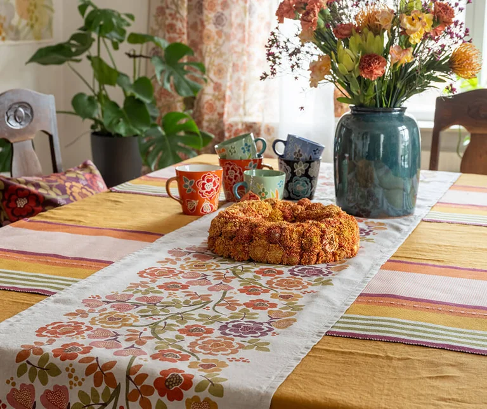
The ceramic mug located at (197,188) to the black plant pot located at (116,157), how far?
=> about 1.90 m
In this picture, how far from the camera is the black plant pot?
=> about 3.93 m
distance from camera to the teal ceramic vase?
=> about 2.02 m
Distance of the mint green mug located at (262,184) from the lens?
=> about 2.05 m
